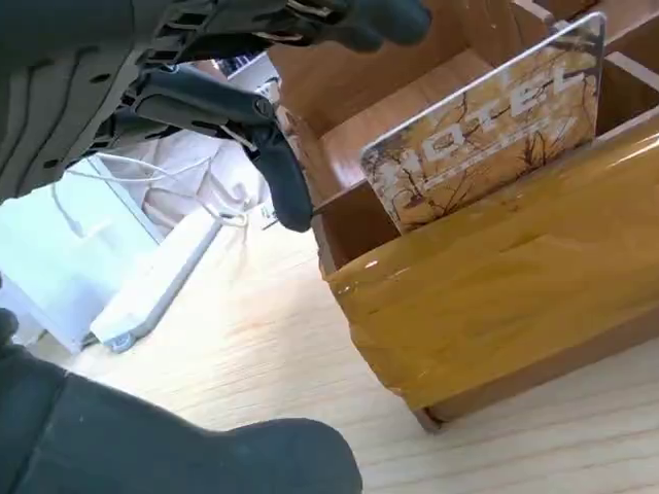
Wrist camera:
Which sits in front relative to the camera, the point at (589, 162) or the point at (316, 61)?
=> The point at (589, 162).
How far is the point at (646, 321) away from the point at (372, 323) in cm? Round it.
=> Approx. 8cm.
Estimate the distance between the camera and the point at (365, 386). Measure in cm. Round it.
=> Approx. 19cm.
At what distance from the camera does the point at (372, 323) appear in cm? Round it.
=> Approx. 12cm.
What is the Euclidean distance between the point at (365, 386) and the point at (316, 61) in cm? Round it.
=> Approx. 17cm.
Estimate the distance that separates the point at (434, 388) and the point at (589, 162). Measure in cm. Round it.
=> Approx. 7cm.
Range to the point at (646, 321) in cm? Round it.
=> Approx. 14cm.
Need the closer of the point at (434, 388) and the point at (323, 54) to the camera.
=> The point at (434, 388).
